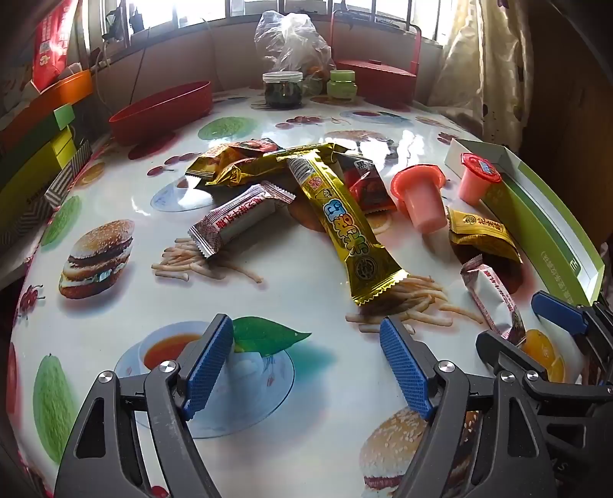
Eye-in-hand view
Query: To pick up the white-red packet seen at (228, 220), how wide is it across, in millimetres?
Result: about 23 mm
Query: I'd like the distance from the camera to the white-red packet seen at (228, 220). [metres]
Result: about 0.147 m
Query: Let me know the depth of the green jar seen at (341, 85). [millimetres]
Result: about 353 mm
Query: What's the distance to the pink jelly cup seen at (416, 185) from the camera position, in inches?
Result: about 6.0 in
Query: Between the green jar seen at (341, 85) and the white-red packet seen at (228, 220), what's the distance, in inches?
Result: about 15.0 in
